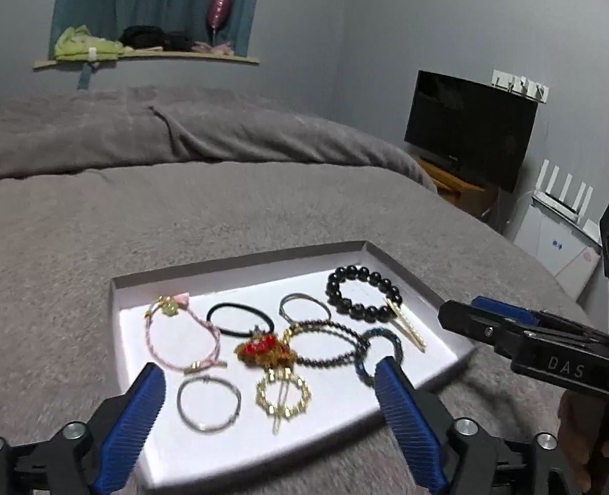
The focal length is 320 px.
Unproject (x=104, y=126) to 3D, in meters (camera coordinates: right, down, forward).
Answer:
(-0.451, -0.299, 0.591)

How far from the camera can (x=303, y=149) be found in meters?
0.791

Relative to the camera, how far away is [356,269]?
0.362 meters

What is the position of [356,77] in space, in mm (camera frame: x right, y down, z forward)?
(433, -1349, 2221)

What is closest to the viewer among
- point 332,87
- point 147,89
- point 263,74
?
point 147,89

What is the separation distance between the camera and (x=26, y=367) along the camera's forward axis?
169 millimetres

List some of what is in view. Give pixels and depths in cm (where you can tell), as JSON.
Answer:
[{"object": "television", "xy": [470, 128], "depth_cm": 131.0}, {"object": "pink cord bracelet", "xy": [179, 338]}, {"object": "gold round hair clip", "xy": [283, 395], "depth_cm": 21.2}, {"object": "red-and-gold brooch", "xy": [265, 348], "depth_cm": 22.7}, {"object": "black hair tie", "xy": [237, 320]}, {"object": "black bead bracelet", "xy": [360, 292]}]

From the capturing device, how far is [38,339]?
0.197 metres

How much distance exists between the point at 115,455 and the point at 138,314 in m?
0.216

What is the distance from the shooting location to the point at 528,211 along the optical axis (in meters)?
1.060

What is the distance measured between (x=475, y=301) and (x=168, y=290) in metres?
0.270

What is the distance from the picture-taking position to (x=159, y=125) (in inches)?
25.16

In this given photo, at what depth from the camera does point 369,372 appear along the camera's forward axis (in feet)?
0.800

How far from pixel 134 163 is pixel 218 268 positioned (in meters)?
0.482

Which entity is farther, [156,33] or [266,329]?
[156,33]

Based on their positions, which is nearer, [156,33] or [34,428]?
[34,428]

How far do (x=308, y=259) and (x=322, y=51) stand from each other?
8.217 feet

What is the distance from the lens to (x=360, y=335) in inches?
11.01
